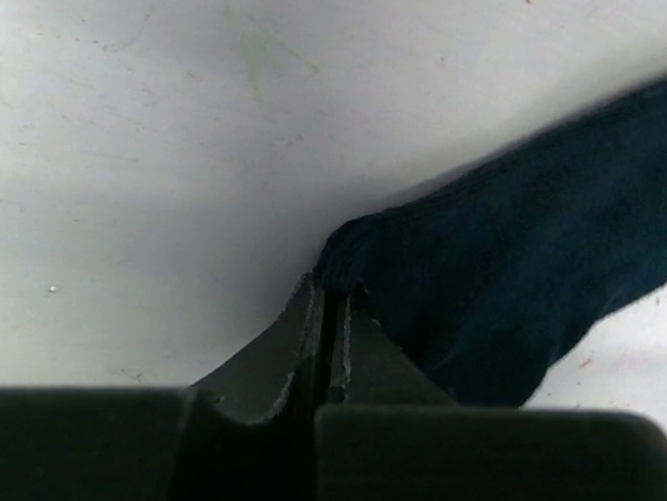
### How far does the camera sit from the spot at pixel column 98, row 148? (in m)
around 0.118m

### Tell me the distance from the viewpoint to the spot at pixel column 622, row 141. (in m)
around 0.156m

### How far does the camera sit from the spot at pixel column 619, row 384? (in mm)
around 242mm

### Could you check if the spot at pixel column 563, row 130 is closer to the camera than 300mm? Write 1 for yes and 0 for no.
1

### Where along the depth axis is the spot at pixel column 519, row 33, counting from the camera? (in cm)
around 13.6cm

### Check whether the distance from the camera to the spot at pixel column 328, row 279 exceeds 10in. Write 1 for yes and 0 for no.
0

